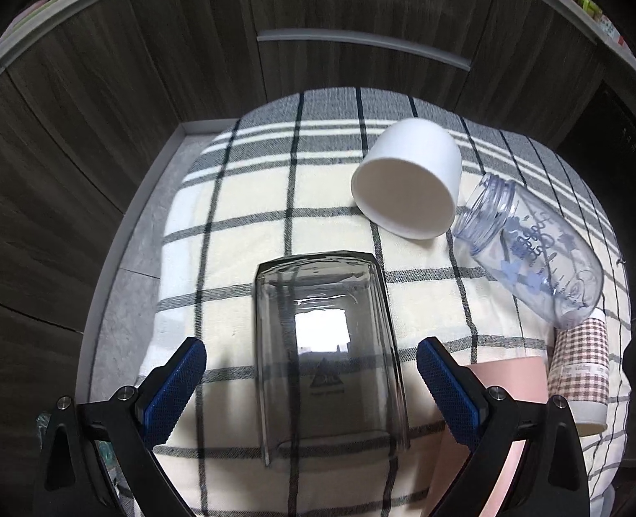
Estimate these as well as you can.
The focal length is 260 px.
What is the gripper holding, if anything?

Nothing

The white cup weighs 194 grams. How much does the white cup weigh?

The white cup weighs 194 grams.

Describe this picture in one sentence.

A two-fingered gripper with blue pads is over a clear grey-tinted container, with a white cup, a clear bottle, a checked cup and a pink item lying nearby on a plaid cloth.

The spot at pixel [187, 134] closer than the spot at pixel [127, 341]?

no

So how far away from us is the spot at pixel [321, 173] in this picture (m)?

That's 0.200 m.

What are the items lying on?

A cream and grey plaid cloth

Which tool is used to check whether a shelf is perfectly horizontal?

A spirit level

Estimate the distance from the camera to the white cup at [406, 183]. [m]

Roughly 0.136 m from the viewpoint.

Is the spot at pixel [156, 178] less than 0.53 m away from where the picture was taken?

no

